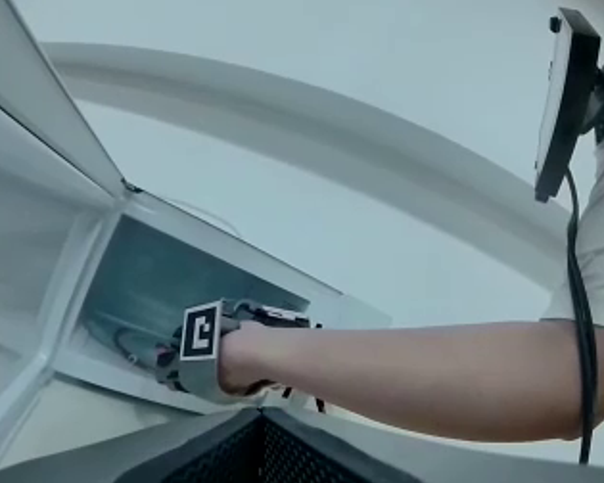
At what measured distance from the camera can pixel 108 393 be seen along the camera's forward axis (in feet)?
0.95

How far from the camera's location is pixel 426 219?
0.81m

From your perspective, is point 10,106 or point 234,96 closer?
point 10,106

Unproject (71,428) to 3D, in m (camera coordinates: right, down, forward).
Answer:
(-0.230, 0.190, 0.203)

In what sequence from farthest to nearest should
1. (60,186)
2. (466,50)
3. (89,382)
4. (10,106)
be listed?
(466,50) → (89,382) → (60,186) → (10,106)

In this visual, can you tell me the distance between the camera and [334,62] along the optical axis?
0.72 meters

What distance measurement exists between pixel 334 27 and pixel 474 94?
0.43m

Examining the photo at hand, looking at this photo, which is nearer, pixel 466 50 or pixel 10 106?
pixel 10 106

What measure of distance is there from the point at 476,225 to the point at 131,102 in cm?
119.9

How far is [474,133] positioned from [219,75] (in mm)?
718

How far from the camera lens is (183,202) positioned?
80.6cm

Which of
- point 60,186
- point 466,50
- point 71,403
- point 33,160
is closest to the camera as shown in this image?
point 33,160

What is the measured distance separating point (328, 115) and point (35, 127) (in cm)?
81.1

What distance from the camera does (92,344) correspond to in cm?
30.9

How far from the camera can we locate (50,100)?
0.260 ft

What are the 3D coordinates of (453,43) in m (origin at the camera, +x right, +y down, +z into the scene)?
(0.462, -0.591, 0.750)

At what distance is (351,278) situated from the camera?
76.9cm

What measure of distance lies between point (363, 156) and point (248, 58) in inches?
16.63

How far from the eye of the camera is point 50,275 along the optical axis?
0.659 ft

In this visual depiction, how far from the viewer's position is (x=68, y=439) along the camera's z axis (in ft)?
0.61

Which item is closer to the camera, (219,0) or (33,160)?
(33,160)

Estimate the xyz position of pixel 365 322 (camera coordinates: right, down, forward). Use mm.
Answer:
(100, 125, 437)

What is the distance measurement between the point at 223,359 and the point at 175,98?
950 mm
